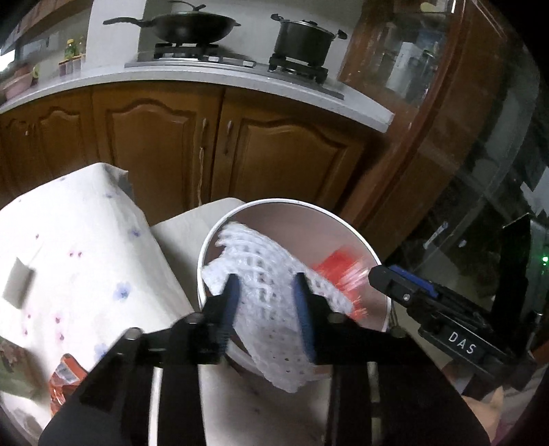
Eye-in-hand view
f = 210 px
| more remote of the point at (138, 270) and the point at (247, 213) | point at (247, 213) |
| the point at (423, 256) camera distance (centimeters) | 88 |
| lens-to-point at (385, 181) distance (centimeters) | 55 |
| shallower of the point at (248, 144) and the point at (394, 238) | point at (248, 144) |
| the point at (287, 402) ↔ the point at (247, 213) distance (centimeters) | 27 |
